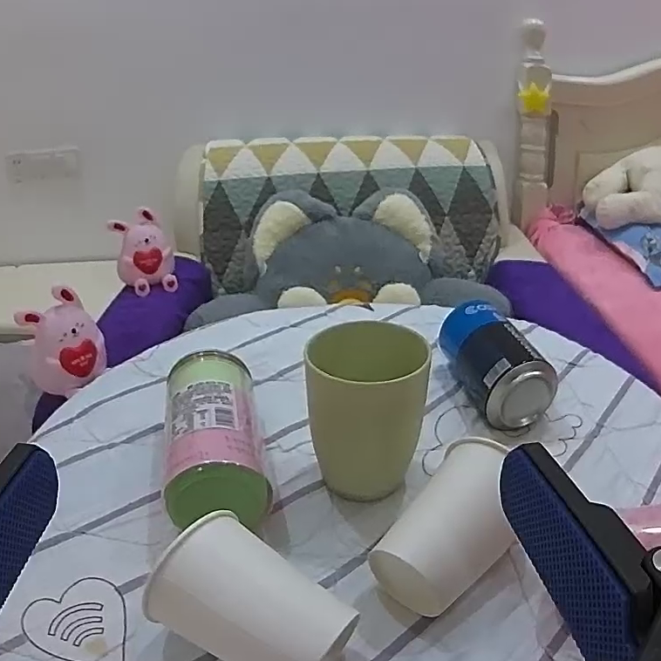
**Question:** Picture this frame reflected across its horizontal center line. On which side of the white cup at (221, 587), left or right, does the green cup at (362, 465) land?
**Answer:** right

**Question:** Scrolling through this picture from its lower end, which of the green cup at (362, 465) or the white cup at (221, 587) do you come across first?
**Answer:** the white cup

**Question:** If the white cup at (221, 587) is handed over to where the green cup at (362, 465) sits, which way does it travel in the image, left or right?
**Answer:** right

